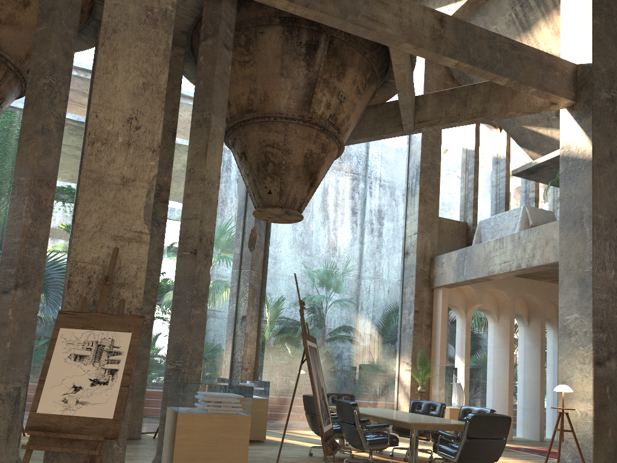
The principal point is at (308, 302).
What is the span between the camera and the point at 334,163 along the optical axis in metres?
53.7

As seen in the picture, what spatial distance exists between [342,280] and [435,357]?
137 ft

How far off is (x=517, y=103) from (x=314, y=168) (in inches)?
142

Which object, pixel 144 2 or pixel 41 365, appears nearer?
pixel 144 2

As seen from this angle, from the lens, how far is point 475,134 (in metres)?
12.9

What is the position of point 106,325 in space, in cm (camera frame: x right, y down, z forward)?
(-157, 18, 411)

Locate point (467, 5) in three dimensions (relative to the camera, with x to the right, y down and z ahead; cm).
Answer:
(347, -648, 1154)

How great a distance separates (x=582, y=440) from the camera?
296 inches

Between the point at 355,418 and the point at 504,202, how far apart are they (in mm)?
8881

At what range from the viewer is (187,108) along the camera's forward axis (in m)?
45.0

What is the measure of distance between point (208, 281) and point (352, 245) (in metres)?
48.7

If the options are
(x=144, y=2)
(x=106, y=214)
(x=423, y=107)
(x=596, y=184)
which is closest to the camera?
(x=106, y=214)

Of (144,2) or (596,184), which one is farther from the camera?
(596,184)

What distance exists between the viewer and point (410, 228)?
490 inches

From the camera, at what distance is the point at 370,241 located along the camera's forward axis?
54.0m

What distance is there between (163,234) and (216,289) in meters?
35.5

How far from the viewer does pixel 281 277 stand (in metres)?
51.3

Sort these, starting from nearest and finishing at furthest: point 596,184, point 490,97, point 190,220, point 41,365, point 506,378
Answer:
1. point 190,220
2. point 596,184
3. point 490,97
4. point 506,378
5. point 41,365

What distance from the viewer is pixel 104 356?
158 inches

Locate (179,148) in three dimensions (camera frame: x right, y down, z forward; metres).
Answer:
(-10.73, -12.93, 44.16)

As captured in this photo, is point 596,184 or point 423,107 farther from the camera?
point 423,107

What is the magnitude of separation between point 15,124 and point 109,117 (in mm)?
40817

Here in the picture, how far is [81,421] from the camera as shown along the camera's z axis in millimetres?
3834
